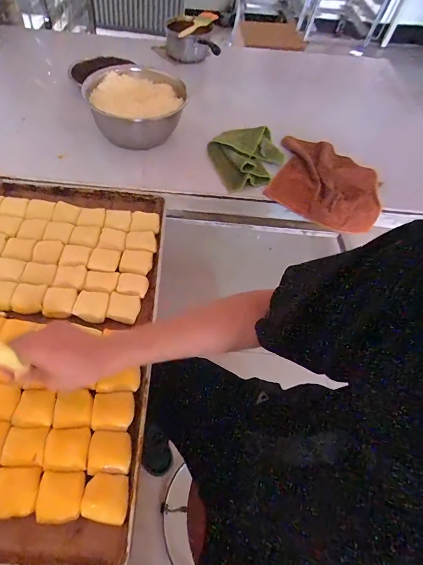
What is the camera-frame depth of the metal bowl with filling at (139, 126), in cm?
83.6
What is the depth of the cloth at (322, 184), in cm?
81.8
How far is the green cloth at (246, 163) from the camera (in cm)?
80.9
